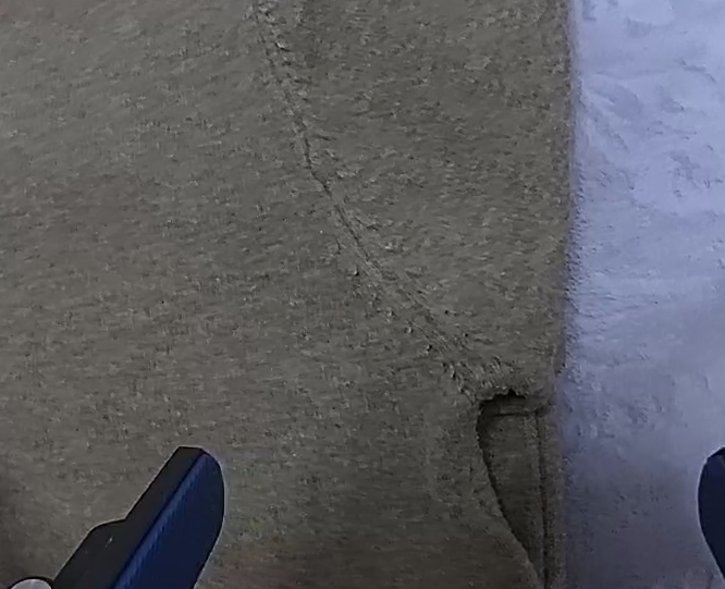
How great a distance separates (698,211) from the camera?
0.598ft

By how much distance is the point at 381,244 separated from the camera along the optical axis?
176 millimetres

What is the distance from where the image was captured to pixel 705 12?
7.25 inches

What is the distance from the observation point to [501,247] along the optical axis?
0.561 ft

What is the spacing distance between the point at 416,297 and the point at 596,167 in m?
0.070

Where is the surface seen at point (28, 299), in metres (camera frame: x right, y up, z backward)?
(-0.104, -0.002, -0.191)

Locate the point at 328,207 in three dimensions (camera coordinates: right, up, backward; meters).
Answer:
(-0.009, 0.023, -0.179)

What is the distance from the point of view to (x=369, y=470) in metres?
0.170

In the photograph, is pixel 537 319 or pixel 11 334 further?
pixel 11 334

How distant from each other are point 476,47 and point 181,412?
13.1cm

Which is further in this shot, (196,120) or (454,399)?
(196,120)

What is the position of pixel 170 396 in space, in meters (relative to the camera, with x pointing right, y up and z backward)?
(-0.054, -0.029, -0.182)

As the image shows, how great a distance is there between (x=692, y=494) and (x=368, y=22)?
0.551 ft

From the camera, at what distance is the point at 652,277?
0.602ft

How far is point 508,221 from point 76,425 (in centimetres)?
13.7

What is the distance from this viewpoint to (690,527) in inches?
6.86

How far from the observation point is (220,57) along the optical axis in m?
0.190

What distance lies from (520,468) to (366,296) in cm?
6.1

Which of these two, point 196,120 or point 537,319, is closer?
point 537,319

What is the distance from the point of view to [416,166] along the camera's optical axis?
17.7 centimetres
